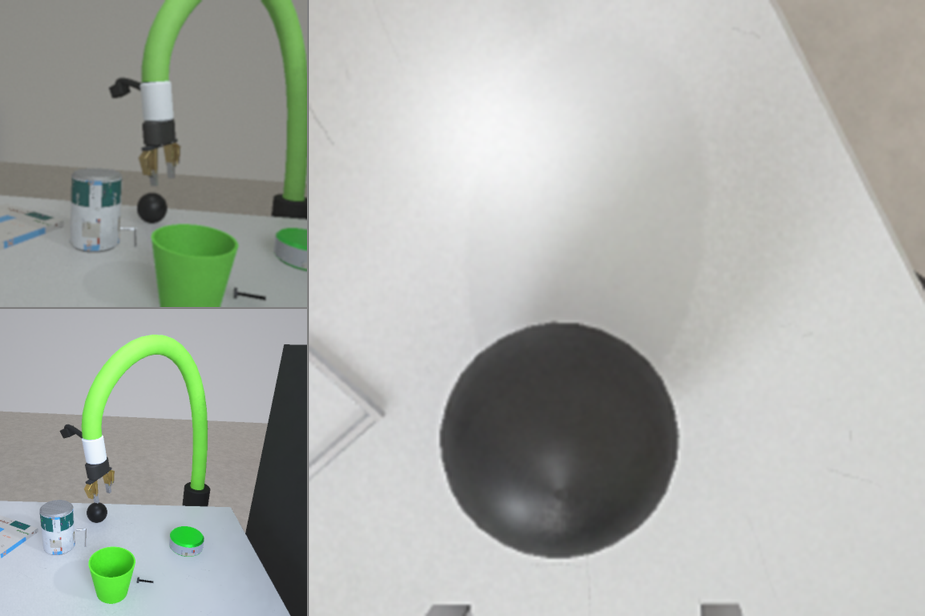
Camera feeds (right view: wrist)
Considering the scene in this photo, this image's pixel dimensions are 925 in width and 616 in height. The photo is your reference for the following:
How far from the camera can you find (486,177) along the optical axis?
22.6 centimetres

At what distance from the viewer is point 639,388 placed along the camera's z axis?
19.9cm

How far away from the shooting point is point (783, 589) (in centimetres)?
26.4

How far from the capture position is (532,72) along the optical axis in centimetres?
22.0

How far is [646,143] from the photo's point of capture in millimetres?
225

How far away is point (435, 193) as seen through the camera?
226 mm

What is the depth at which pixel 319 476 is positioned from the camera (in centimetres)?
24.5

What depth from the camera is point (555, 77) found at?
0.220 meters
